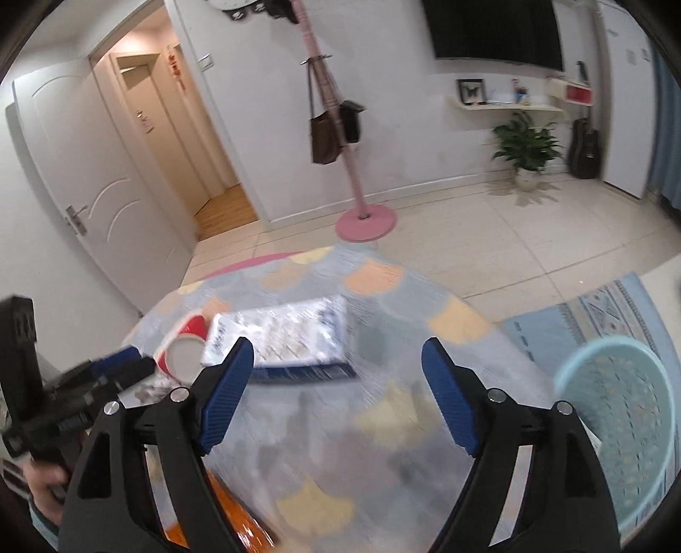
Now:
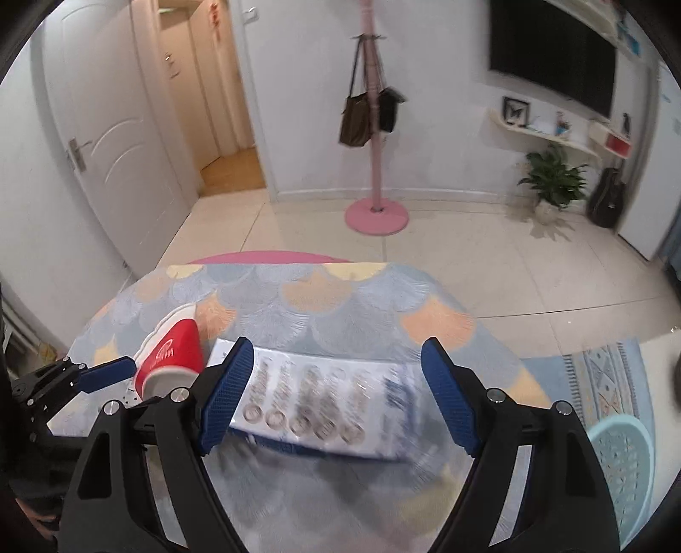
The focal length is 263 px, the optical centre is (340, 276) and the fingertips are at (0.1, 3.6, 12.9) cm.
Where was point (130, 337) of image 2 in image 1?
[155, 341]
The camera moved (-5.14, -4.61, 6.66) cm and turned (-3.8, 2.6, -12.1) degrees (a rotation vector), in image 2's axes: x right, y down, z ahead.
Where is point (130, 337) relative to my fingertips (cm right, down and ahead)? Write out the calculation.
In image 1: (155, 341)
Lens distortion: too large to triangulate
Depth ≈ 20.3 cm
Right of the camera ≈ -21.8 cm
Down from the camera ≈ 6.3 cm
From the fingertips = (right, down, depth) - fingertips = (-21.8, 6.3, 20.3) - (0.1, 3.6, 12.9) = (-21.9, 2.7, 7.4) cm
Between the fingers? no
